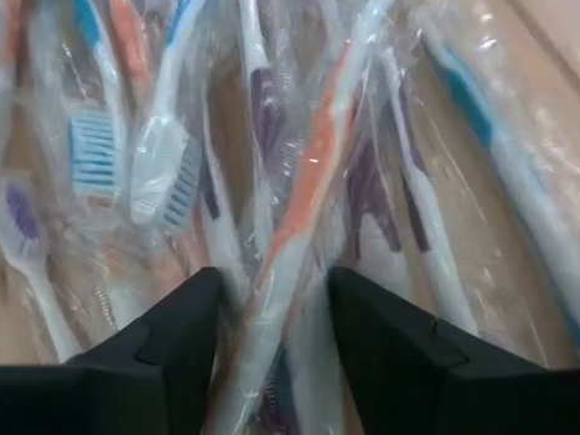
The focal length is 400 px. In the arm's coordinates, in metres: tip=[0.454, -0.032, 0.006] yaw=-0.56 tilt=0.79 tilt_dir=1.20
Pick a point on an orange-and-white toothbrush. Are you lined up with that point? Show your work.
Orange-and-white toothbrush: pixel (278, 280)
Spot straight below the gripper: (280, 285)
Offset right in the image ≈ 0.000 m
Offset up in the image ≈ 0.000 m
Image right, in the arm's axes = (cos(yaw), sin(yaw)) = (cos(-0.56), sin(-0.56)) = (0.847, -0.531)
Image up, in the arm's axes = (-sin(yaw), cos(yaw)) = (0.531, 0.847)
Move = offset right · image right + offset up · image up = 0.000 · (0.847, -0.531) + 0.000 · (0.531, 0.847) = (0.000, 0.000) m
New position = tip + move = (0.454, -0.032) + (0.000, 0.000) = (0.454, -0.032) m
Distance to move = √(0.000² + 0.000²) = 0.000 m
Lined up (within 0.02 m)? 0.000 < 0.02, so yes
